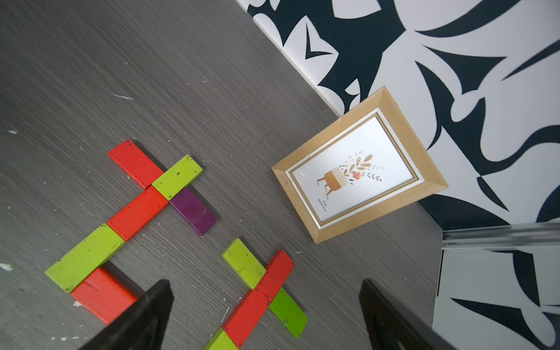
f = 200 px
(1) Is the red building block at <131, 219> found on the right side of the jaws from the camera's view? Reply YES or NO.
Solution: NO
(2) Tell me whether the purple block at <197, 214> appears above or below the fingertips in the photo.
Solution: The purple block at <197, 214> appears above the fingertips in the photo.
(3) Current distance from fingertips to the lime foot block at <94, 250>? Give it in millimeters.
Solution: 218 millimeters from the fingertips.
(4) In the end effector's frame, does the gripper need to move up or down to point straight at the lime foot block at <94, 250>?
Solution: For pointing at the lime foot block at <94, 250>, the required vertical shift in the tool frame is down.
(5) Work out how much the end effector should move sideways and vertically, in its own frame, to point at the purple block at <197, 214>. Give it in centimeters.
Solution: Aligning the claw with the purple block at <197, 214> in the gripper frame takes 9.7 centimeters to the left and 6.9 centimeters down.
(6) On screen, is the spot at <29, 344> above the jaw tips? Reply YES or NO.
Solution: NO.
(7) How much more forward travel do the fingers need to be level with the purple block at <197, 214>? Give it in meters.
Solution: Approximately 0.147 meters.
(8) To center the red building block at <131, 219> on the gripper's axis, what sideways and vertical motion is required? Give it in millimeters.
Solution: Move 162 millimeters to the left and 55 millimeters down.
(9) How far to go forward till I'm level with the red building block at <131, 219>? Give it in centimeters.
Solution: Around 11.9 centimeters to go.
